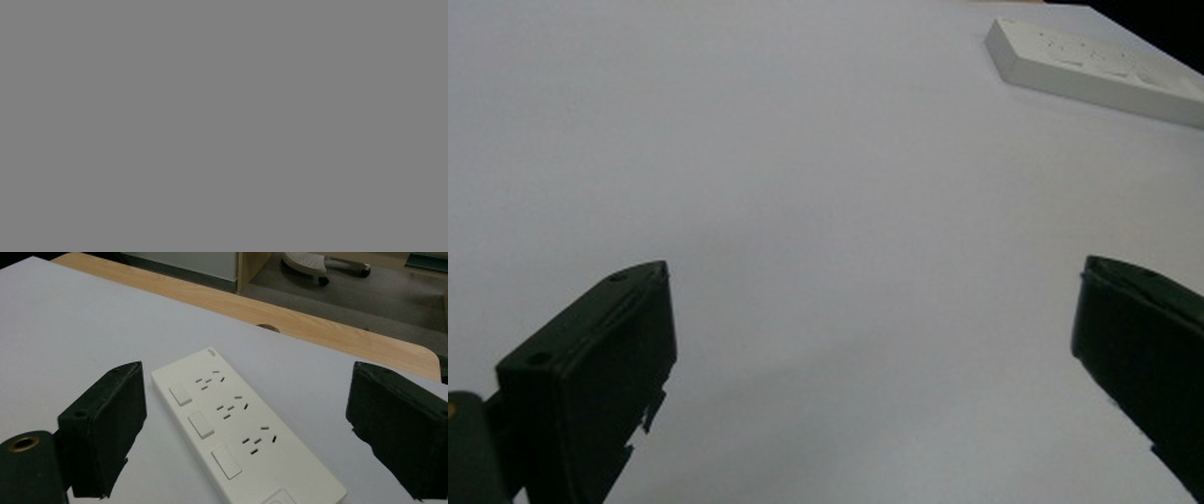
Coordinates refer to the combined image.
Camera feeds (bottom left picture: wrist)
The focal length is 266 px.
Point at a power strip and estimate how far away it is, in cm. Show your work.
Location: (239, 428)
Endpoints: (209, 470), (273, 411)
Span in pixels = √((273 − 209)² + (470 − 411)²) = 87 px
Real span ≈ 8.4 cm
Depth = focal length × real span / span in pixels = 266 × 8.4 / 87 = 25.7 cm
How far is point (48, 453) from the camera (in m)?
0.06
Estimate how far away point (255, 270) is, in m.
1.81
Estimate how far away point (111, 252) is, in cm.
154.4
